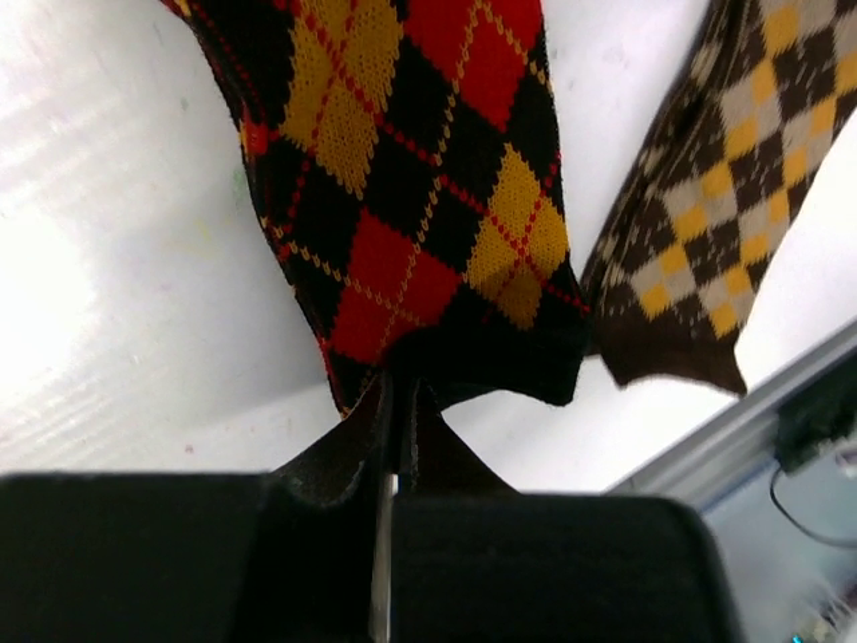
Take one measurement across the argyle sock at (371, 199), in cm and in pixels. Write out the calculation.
True span: about 7.5 cm
Opposite edges: (258, 217), (557, 171)
Span in the image = sqrt((557 - 258)^2 + (217 - 171)^2) = 303 px
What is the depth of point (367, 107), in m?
0.108
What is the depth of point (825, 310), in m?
0.257
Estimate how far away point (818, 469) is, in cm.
36.2
